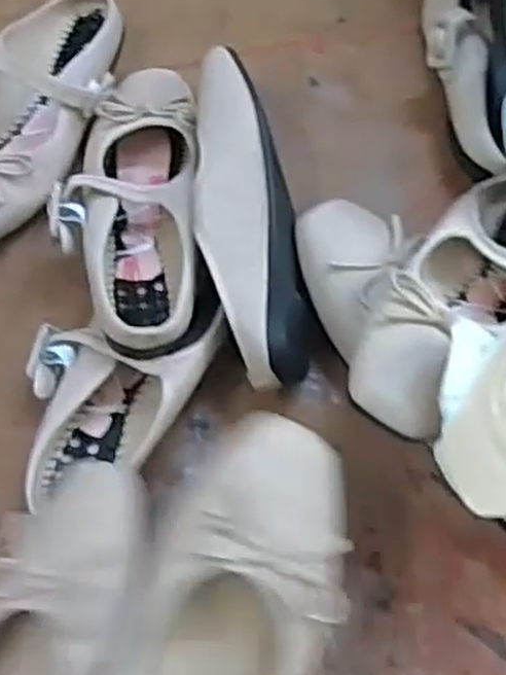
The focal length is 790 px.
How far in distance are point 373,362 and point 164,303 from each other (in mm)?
144

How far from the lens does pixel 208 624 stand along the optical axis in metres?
0.372

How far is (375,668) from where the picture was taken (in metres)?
0.446

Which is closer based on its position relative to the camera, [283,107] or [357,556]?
[357,556]

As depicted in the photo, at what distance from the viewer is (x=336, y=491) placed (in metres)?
0.391

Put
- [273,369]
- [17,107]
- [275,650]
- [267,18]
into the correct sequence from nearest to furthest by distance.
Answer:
1. [275,650]
2. [273,369]
3. [17,107]
4. [267,18]

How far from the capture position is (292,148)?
0.575m

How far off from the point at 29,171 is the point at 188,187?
0.122m

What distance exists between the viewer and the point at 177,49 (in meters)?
0.609

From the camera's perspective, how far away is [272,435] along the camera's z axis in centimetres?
38.2

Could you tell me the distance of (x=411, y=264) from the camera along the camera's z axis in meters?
0.449

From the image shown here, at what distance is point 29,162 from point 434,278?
0.917ft

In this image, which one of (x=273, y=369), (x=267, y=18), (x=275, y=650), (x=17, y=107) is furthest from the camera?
(x=267, y=18)

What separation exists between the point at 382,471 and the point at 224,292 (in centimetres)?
14.1

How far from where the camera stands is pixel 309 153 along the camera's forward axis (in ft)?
1.887

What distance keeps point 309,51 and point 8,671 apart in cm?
48.1

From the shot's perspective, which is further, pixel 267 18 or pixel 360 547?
pixel 267 18

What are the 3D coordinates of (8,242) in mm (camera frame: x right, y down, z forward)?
(-171, -66, 537)

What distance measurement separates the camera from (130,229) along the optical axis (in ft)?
1.705

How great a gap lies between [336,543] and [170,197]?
23.3 cm

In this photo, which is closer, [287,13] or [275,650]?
[275,650]

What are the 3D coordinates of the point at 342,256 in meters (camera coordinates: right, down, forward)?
(0.055, -0.050, 0.489)

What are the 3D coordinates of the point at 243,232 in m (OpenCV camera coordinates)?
(-0.006, -0.064, 0.477)
